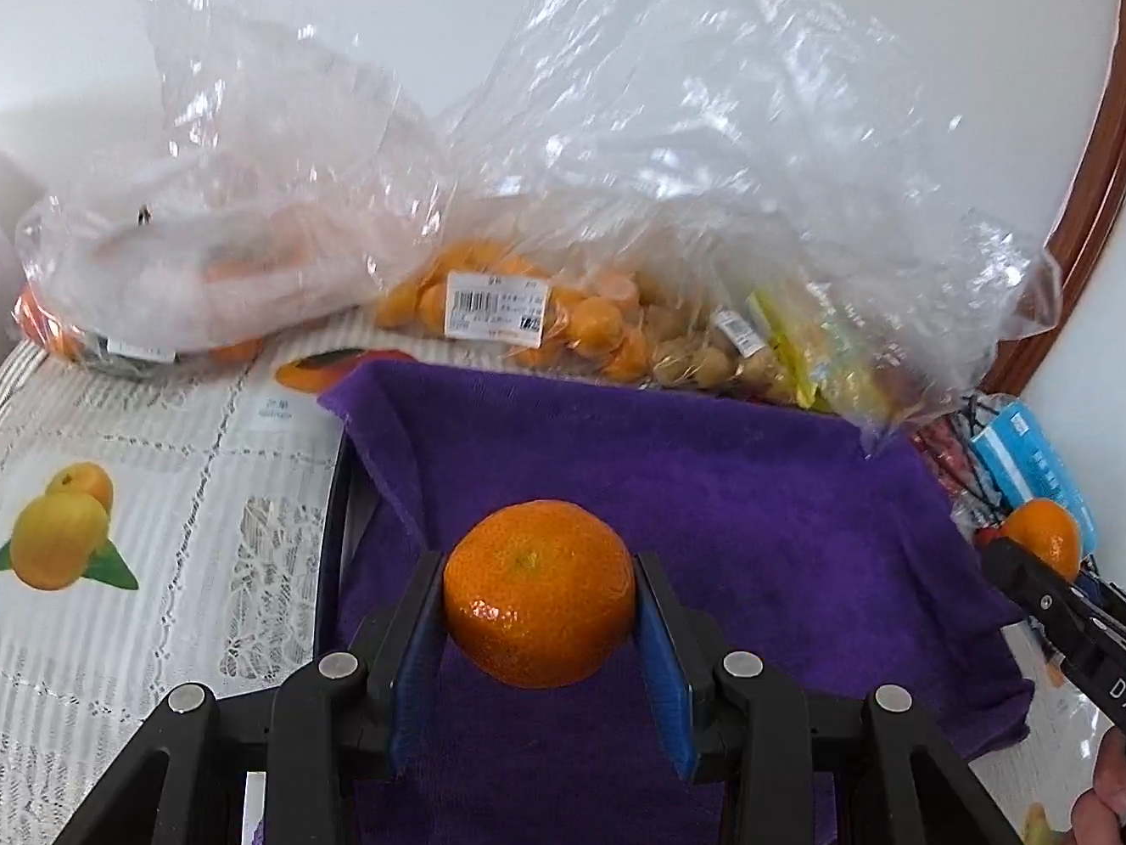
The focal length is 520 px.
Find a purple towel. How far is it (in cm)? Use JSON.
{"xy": [760, 523], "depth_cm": 24.5}
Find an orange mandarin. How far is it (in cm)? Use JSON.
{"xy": [540, 591], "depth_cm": 9.7}
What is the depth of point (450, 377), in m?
0.216
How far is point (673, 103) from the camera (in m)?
0.119
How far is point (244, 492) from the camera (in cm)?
18.7
